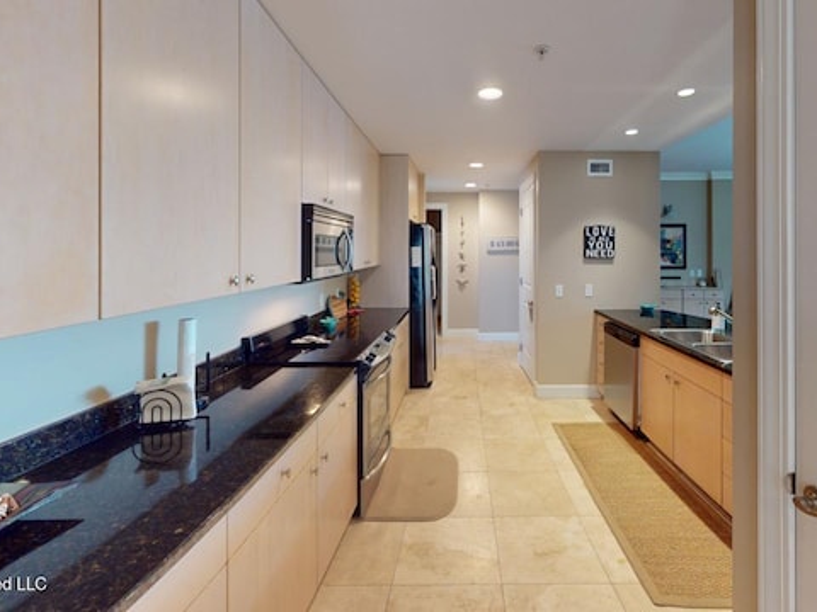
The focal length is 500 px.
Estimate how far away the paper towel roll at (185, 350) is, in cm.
181.5
